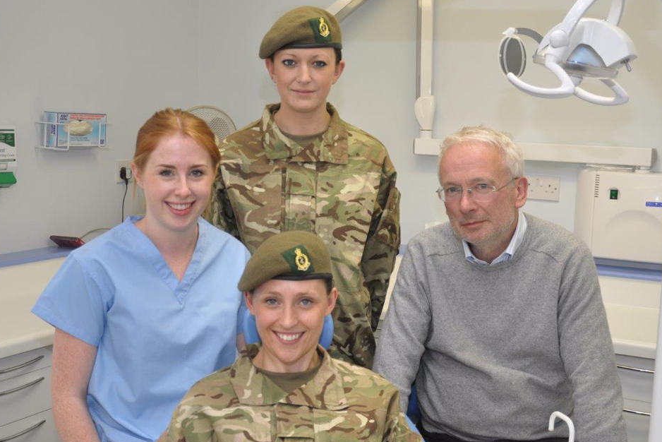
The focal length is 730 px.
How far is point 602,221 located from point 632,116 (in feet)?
1.31

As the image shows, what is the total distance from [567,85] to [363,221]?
2.63 feet

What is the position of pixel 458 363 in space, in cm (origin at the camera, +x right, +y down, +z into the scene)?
(31, 35, 176)

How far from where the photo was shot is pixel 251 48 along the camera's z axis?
3.29m

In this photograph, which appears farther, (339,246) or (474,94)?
(474,94)

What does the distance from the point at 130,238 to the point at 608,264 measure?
176 cm

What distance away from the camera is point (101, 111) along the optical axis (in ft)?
9.56

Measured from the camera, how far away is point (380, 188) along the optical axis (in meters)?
1.97

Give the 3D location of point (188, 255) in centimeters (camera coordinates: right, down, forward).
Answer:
(-32, 8, 162)

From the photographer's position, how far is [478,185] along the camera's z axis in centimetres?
168

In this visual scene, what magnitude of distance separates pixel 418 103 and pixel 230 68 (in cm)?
100

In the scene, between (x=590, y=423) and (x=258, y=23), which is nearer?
(x=590, y=423)

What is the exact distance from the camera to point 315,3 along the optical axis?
10.2ft

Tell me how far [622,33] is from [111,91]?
7.37ft

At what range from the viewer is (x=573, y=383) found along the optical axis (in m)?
1.68

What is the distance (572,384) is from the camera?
1.70m

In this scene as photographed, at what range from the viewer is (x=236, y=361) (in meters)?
1.47

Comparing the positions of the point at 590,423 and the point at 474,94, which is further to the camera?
the point at 474,94

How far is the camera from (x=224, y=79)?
3.39m

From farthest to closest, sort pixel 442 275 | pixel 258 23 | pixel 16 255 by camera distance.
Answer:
pixel 258 23
pixel 16 255
pixel 442 275

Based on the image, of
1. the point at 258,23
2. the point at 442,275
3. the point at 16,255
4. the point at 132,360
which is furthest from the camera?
the point at 258,23

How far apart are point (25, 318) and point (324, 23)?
1.26 metres

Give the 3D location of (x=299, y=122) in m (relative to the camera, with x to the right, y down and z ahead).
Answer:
(-0.08, -0.26, 1.89)
